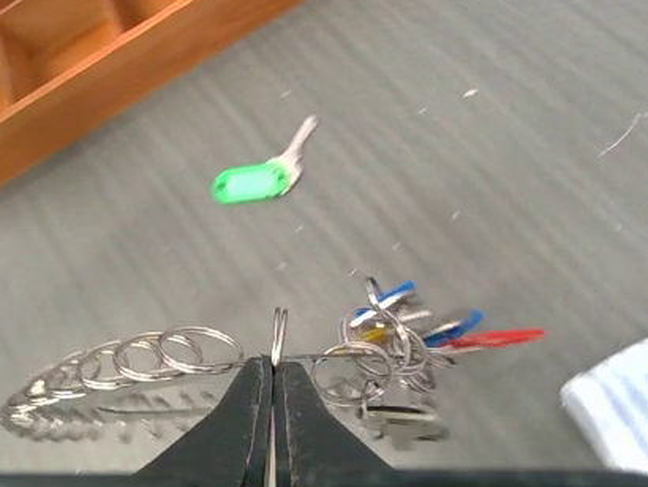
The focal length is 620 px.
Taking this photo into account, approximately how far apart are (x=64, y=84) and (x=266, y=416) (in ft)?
1.152

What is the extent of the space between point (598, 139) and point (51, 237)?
0.340m

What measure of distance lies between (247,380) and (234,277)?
0.244 metres

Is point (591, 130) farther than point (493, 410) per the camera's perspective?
Yes

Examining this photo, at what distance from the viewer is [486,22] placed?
386mm

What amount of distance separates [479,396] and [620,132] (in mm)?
158

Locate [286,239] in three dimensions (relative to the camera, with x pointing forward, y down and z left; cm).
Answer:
(36.7, -0.2, 2.2)

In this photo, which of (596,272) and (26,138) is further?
(26,138)

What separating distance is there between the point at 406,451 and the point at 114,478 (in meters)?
0.295

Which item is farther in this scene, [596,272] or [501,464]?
[596,272]

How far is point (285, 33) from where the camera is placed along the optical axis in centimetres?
42.1

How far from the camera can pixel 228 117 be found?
16.10 inches

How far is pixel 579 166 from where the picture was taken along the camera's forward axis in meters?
0.340

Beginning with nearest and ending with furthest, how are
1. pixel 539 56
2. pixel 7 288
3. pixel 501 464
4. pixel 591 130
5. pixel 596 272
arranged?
pixel 501 464 < pixel 596 272 < pixel 591 130 < pixel 539 56 < pixel 7 288

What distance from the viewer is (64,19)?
1.484ft

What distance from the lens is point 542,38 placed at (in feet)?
1.222

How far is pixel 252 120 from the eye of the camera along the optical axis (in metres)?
0.403

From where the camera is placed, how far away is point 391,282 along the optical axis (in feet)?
1.122

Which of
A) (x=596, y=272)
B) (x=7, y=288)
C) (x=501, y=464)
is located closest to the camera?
(x=501, y=464)

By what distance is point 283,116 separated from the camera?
39.8 centimetres

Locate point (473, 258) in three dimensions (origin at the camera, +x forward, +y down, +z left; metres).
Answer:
(0.336, 0.008, -0.079)

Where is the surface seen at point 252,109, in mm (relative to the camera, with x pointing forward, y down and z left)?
(406, -85, 47)

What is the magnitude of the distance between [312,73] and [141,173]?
128 millimetres
